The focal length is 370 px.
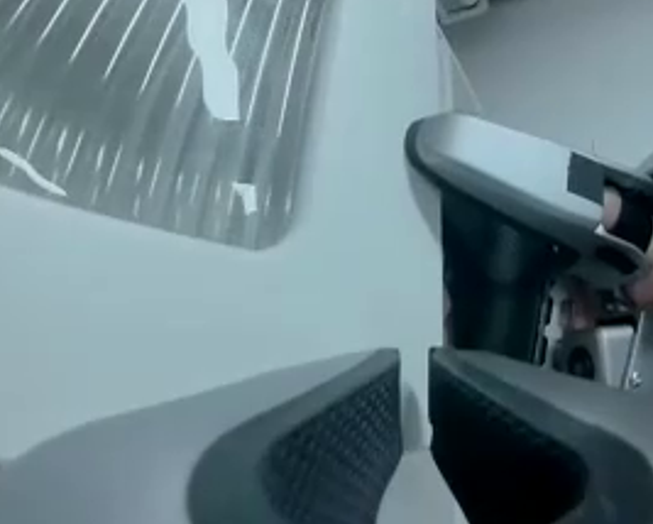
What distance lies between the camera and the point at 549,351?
0.514 feet

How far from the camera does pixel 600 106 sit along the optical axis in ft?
3.075

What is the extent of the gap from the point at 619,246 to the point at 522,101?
1.284m

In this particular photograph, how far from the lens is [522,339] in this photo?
15.5 centimetres

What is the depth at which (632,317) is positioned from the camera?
0.389 feet

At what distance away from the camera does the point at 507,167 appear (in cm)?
11.4

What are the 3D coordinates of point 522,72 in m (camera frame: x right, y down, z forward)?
(0.727, -0.698, 1.127)

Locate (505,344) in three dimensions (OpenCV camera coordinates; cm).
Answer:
(7.7, 4.0, 15.5)

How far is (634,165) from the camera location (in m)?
0.852

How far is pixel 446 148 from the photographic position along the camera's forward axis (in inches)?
4.66

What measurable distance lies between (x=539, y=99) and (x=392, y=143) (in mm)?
1294

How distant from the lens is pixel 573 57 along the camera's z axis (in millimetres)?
1013

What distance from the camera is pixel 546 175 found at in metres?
0.112

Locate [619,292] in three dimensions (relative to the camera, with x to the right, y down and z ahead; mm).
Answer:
(125, 20, 132)

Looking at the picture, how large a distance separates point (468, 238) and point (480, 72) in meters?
1.410
